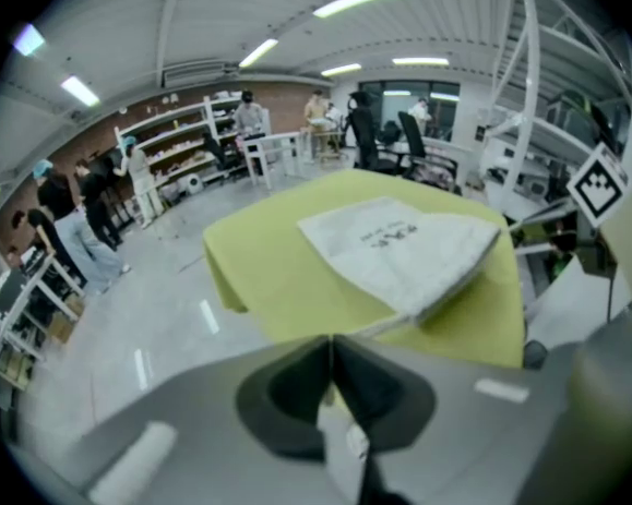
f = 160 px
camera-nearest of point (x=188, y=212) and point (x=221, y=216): point (x=221, y=216)
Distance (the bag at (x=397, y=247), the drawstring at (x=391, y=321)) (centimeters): 13
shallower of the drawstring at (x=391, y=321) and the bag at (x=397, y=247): drawstring
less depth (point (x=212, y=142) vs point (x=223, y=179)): point (x=212, y=142)
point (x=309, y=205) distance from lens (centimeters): 40
